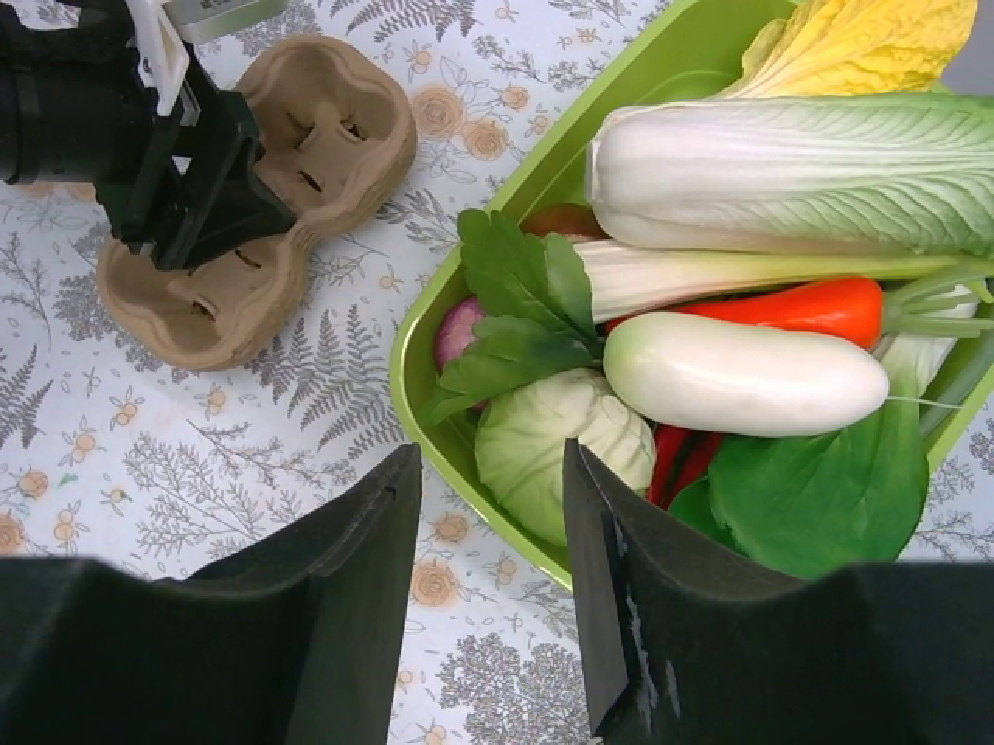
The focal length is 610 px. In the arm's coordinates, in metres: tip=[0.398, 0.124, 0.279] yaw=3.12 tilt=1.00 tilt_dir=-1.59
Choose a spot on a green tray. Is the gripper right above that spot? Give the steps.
Green tray: at (691, 47)
Where the gripper would land: (495, 457)
Gap right in the image ≈ 0.124 m
Gap up in the image ≈ 0.261 m
Image right, in the arm's axes = (cos(yaw), sin(yaw)) = (cos(3.12), sin(3.12)) = (-1.000, 0.022)
Image up, in the arm's axes = (-sin(yaw), cos(yaw)) = (-0.022, -1.000)
Move = gap right × image right + gap up × image up = 0.124 × (-1.000, 0.022) + 0.261 × (-0.022, -1.000) = (-0.130, -0.258) m
Target = tip + move = (0.398, 0.124) + (-0.130, -0.258) = (0.268, -0.134) m
Length of the move = √((-0.130)² + (-0.258)²) = 0.289 m
Lined up (within 0.02 m)? 0.289 ≥ 0.02, so no
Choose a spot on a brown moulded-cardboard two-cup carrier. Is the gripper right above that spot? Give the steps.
Brown moulded-cardboard two-cup carrier: at (336, 123)
Where the gripper would land: (495, 457)
Gap right in the image ≈ -0.106 m
Gap up in the image ≈ 0.215 m
Image right, in the arm's axes = (cos(yaw), sin(yaw)) = (cos(3.12), sin(3.12)) = (-1.000, 0.022)
Image up, in the arm's axes = (-sin(yaw), cos(yaw)) = (-0.022, -1.000)
Move = gap right × image right + gap up × image up = -0.106 × (-1.000, 0.022) + 0.215 × (-0.022, -1.000) = (0.101, -0.217) m
Target = tip + move = (0.398, 0.124) + (0.101, -0.217) = (0.499, -0.093) m
Length of the move = √(0.101² + (-0.217)²) = 0.239 m
Lined up (within 0.02 m)? 0.239 ≥ 0.02, so no
